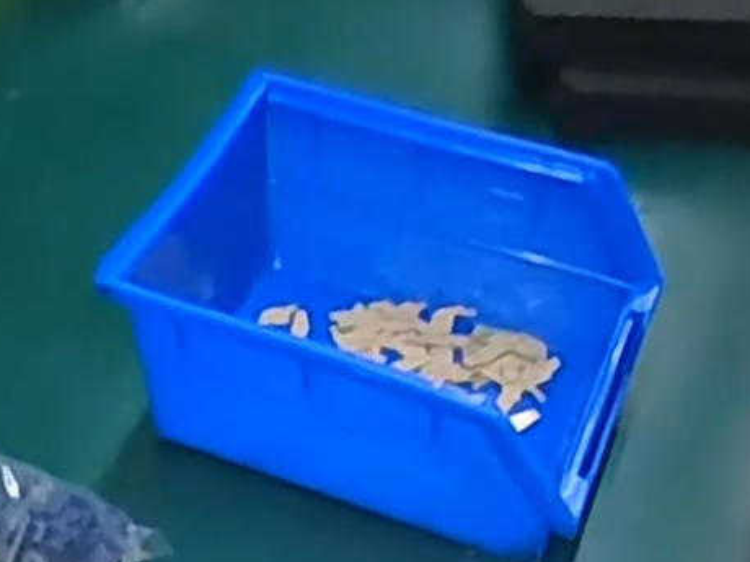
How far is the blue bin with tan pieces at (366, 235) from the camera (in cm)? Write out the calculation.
Opposite edges: (106, 252), (618, 422)
Physical size ≈ 16.0 cm
Size in the image = √((618 − 106)² + (422 − 252)²) = 539 px
Focal length ≈ 1260 px
Depth = focal length × physical size ÷ size in the image = 1260 × 16.0 ÷ 539 = 37.4 cm
